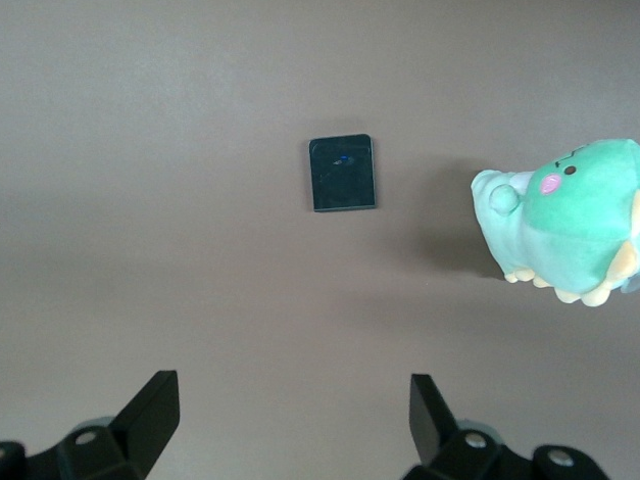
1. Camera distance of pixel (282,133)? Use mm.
Roughly 459 mm from the viewpoint.
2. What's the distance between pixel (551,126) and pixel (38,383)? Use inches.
About 29.0 in apart.
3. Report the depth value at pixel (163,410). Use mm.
It's roughly 137 mm from the lens.
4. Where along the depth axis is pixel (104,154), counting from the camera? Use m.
0.475 m from the camera.
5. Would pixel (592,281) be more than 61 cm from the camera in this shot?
No
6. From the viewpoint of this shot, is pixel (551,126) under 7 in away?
No
